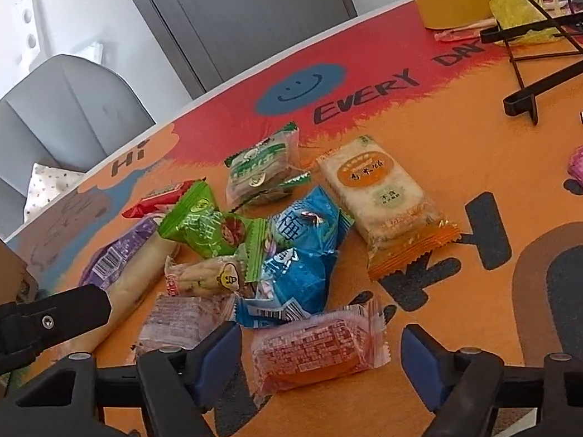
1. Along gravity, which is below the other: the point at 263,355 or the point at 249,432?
point at 249,432
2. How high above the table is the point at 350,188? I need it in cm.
2.4
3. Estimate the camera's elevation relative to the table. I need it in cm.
15.4
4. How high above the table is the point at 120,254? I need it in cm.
3.0
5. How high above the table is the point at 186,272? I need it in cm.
2.1
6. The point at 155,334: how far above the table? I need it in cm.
2.5
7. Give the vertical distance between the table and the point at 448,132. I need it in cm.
0.0
